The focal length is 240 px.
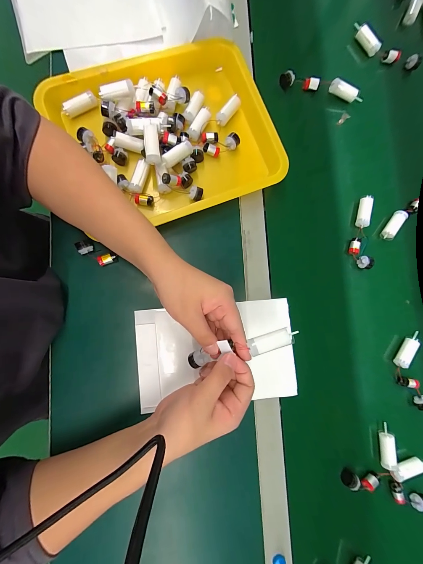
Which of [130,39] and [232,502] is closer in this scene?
[232,502]

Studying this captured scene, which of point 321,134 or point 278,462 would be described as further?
point 321,134

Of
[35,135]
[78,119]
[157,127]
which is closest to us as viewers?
[35,135]

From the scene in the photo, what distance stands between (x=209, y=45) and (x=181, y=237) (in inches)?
12.56

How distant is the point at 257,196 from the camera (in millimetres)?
380

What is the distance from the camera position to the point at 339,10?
86.7cm

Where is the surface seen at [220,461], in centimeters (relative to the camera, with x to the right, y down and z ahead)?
(1.6, 29.3, 39.0)

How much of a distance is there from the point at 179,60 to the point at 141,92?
0.287 ft

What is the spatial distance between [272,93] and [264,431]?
0.601m

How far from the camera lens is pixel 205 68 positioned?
1.336ft

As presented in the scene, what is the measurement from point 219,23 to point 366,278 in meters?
0.537

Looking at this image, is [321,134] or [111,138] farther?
[321,134]

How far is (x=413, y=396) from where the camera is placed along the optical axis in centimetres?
41.2

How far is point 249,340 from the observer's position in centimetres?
27.7

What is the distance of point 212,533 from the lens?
352mm

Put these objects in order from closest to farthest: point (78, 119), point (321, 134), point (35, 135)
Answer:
1. point (35, 135)
2. point (78, 119)
3. point (321, 134)

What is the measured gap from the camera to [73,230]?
0.342 meters

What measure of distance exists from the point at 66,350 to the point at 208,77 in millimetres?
498

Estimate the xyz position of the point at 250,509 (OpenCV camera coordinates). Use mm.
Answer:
(58, 339, 357)

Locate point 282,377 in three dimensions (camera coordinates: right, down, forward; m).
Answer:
(0.112, 0.150, 0.376)

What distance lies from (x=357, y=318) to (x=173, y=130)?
1.474 feet

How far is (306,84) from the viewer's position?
0.439m

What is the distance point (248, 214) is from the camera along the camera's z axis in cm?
38.9
